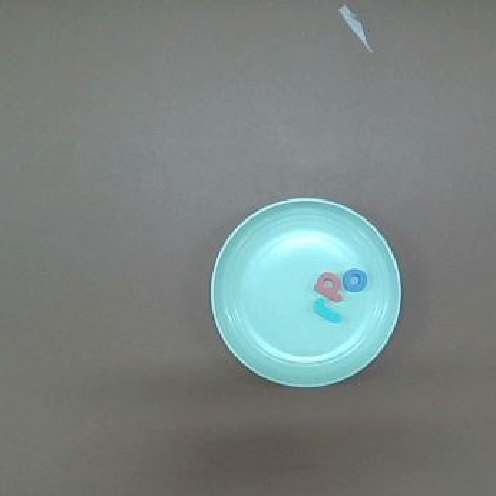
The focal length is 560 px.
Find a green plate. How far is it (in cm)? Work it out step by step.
Pixel: (306, 331)
Edges: (211, 292), (400, 292)
Size in pixels = 400 − 211 = 189 px
Actual size ≈ 19.7 cm
Distance = focal length × actual size ÷ size in pixels = 560 × 19.7 ÷ 189 = 58.4 cm
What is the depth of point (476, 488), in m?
0.634
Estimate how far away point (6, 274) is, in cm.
59.8
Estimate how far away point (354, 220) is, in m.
0.572
